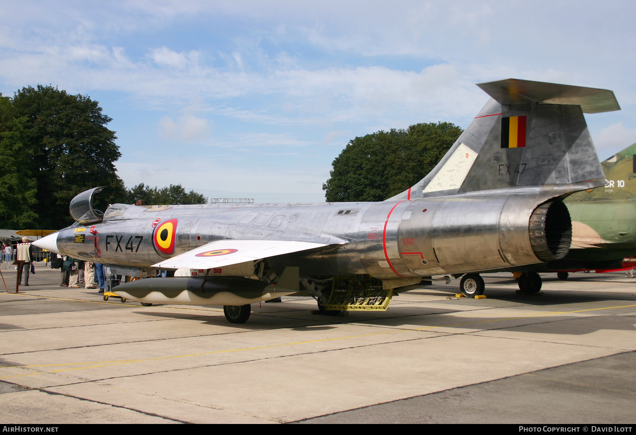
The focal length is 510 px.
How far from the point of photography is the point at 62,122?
4866cm

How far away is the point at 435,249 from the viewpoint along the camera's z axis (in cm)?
896

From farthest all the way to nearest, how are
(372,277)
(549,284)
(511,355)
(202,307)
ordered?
1. (549,284)
2. (202,307)
3. (372,277)
4. (511,355)

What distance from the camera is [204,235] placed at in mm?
11391

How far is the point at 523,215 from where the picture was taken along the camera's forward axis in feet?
26.8

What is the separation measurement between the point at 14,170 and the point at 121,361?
152ft

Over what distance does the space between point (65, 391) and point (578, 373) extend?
5882 mm

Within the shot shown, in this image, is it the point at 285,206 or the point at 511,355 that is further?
the point at 285,206

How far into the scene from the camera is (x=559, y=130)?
28.5 ft

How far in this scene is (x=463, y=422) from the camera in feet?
14.3

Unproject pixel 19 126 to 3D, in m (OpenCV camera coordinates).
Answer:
(-26.92, -8.21, 46.28)

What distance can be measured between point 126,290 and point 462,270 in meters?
7.12

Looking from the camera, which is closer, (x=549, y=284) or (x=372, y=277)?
(x=372, y=277)

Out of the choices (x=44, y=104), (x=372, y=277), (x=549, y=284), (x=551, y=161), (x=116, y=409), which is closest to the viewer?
(x=116, y=409)

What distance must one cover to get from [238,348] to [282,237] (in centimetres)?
304

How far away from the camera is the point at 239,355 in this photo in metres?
7.45

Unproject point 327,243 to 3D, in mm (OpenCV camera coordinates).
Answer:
(183, 492, 9828)

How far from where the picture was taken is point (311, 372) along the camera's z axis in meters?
6.30

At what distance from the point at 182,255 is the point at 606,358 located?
7.24 m

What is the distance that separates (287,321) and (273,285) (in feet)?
4.36

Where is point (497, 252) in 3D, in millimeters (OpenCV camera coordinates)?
(2947, 581, 8414)

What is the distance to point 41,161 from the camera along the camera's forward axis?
164 feet

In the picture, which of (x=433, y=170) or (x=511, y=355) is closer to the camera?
(x=511, y=355)
